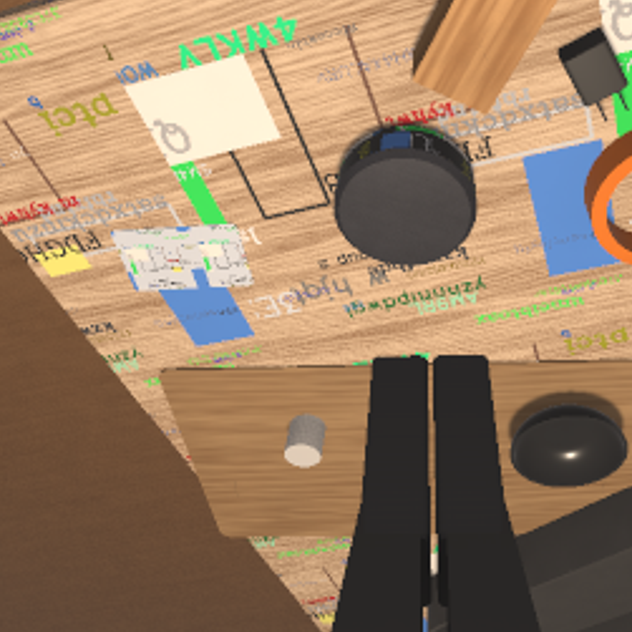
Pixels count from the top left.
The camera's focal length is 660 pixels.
farther from camera: the cap @ (305,441) or the charger @ (592,69)?
Answer: cap
Which of the block @ (497,1) or the can @ (406,195) is the shorter distance from the camera?
Answer: block
Which is nearest the camera out of the bowl @ (567,446) and the card @ (185,258)?
Answer: card
Which of pixel (107,507) and pixel (265,434) is the camera farther from?
Answer: pixel (107,507)
farther from camera: pixel (210,535) or pixel (8,185)?
Answer: pixel (210,535)
